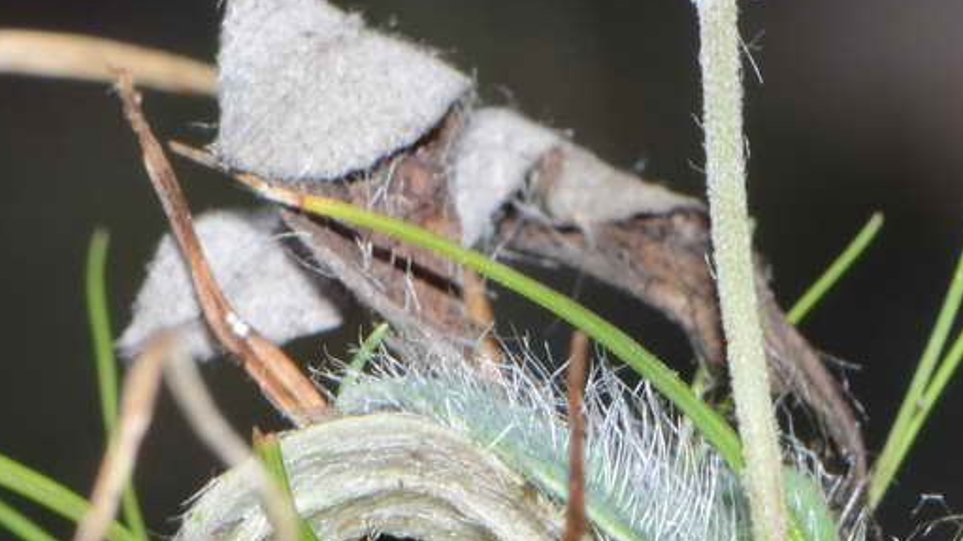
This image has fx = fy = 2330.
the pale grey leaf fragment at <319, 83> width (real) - 0.009 m
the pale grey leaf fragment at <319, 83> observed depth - 0.119 m
